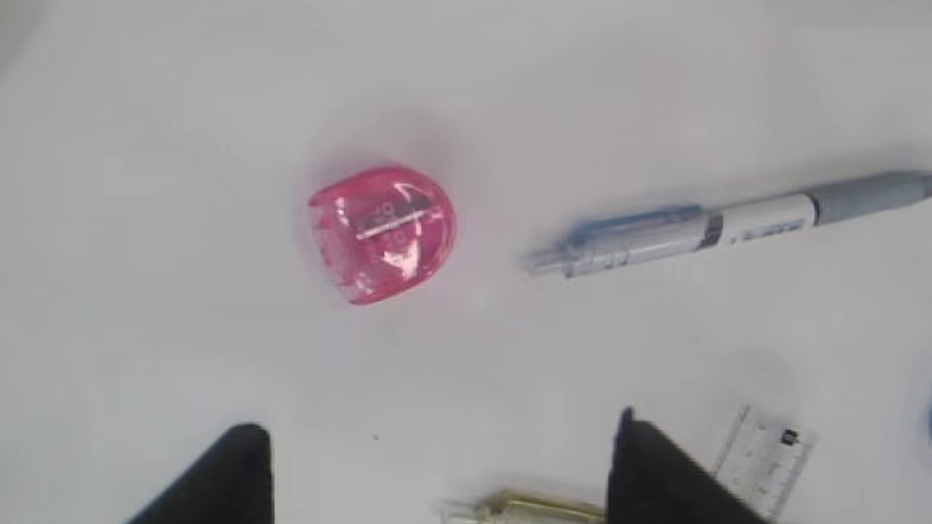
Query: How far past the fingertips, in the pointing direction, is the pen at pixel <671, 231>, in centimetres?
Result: 14.4 cm
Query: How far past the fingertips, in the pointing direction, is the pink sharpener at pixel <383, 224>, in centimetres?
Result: 12.3 cm
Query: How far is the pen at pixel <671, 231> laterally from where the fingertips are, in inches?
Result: Right: 2.9 in
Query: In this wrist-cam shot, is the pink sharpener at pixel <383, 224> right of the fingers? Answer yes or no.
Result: No
